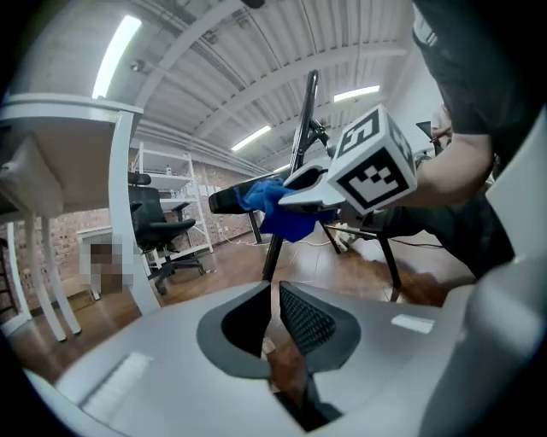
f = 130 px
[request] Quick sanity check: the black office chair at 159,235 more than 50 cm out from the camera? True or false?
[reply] true
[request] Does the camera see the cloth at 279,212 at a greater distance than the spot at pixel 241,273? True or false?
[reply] false
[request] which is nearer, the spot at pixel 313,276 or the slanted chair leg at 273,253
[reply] the slanted chair leg at 273,253
